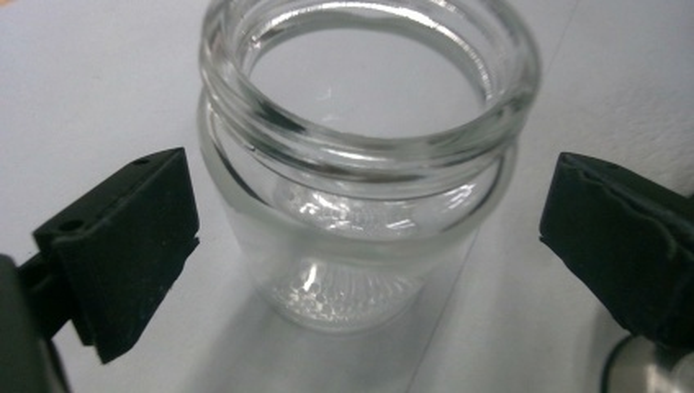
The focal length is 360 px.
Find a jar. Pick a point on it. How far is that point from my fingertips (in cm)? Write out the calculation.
Where the fingertips would meet: at (362, 181), depth ≈ 10.8 cm
Jar: at (403, 203), depth ≈ 16.3 cm
Forward = object depth − fingertip depth = 16.3 − 10.8 = 5.5 cm
Right of the fingertips ≈ 2.1 cm
Down from the fingertips ≈ 0.8 cm
Straight-line distance = √(forward² + right² + down²) = √(5.5² + 2.1² + 0.8²) = 5.9 cm
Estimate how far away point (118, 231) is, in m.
0.06
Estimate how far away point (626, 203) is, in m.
0.06
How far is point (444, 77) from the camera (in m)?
0.21
